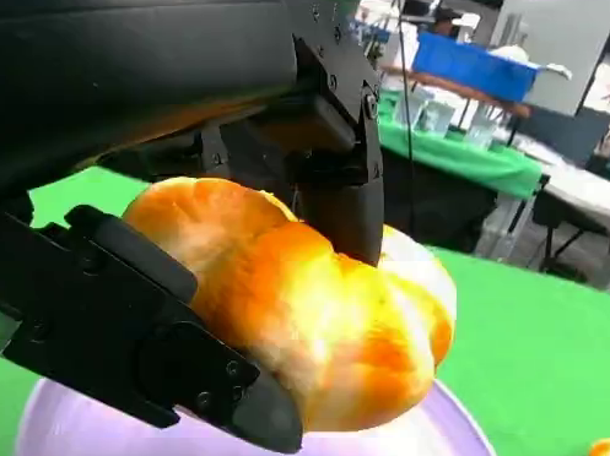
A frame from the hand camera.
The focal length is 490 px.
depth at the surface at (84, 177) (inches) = 18.3
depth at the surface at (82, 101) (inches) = 2.4
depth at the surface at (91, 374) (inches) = 3.2
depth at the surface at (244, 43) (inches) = 3.1
